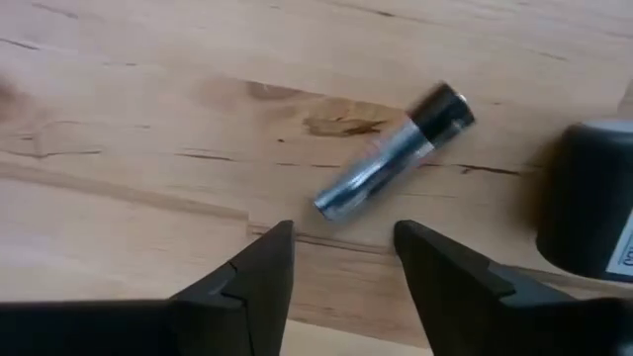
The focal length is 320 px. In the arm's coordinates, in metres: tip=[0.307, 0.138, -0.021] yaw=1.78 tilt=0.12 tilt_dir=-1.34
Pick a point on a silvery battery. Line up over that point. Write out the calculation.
Silvery battery: pixel (440, 117)
Where the gripper would land: (353, 233)
Offset right in the image ~ 0.022 m
Offset up in the image ~ 0.041 m
Image right, in the arm's axes = (cos(yaw), sin(yaw)) = (cos(1.78), sin(1.78)) = (-0.208, 0.978)
Image up, in the arm's axes = (-sin(yaw), cos(yaw)) = (-0.978, -0.208)
Move = offset right * image right + offset up * image up = 0.022 * (-0.208, 0.978) + 0.041 * (-0.978, -0.208) = (-0.045, 0.013) m
New position = tip + move = (0.307, 0.138) + (-0.045, 0.013) = (0.262, 0.151) m
Length of the move = sqrt((-0.045)**2 + 0.013**2) = 0.047 m
Lined up already (within 0.02 m)? 0.047 >= 0.02, so no
